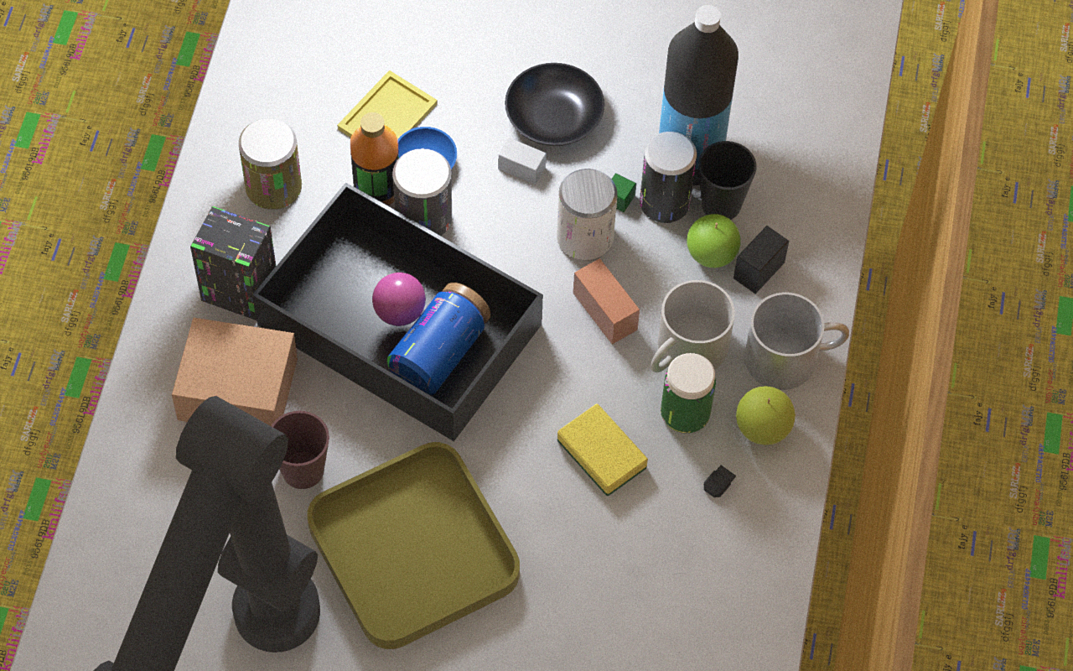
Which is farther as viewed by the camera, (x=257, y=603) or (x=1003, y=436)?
(x=1003, y=436)

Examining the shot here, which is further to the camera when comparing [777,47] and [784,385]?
[777,47]

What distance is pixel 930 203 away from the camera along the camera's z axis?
3.317m

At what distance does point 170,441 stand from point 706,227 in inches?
28.52

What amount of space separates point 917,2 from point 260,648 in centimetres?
189.4

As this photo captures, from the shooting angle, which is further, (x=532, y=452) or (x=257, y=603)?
(x=532, y=452)

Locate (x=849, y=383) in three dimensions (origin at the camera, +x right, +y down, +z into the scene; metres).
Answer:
(0.491, 0.076, 3.778)

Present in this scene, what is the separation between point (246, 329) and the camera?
9.754 ft

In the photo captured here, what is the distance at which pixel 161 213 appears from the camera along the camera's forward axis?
313.3 centimetres

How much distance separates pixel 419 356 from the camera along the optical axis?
9.673 ft

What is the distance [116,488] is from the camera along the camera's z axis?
2937mm

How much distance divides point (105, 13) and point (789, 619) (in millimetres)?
1840

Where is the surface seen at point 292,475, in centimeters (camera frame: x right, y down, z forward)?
(-29.4, 16.9, 290.0)

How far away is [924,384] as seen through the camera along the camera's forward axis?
2.859 m

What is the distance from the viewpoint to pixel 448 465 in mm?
2958

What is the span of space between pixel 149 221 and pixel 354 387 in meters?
1.007

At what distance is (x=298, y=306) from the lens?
306.5cm
